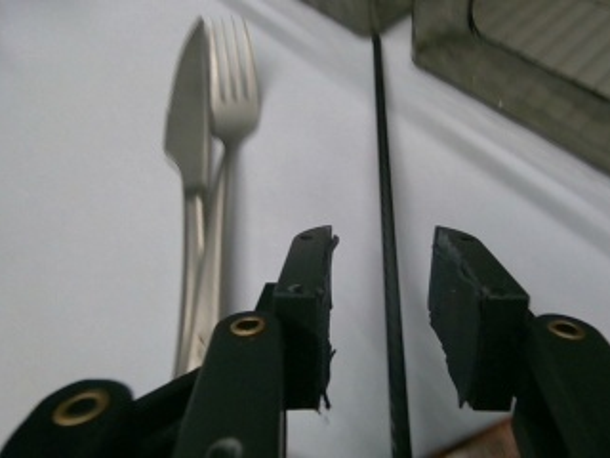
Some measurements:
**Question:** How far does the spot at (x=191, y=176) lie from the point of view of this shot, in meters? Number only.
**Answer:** 0.186

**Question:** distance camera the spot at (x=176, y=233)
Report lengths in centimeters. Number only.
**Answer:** 17.7

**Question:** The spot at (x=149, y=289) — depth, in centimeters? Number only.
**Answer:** 16.6

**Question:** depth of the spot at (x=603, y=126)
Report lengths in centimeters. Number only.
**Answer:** 14.0

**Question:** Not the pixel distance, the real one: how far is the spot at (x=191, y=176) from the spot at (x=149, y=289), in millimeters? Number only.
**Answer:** 52

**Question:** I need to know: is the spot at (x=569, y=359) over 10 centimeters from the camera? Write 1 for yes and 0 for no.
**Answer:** 0

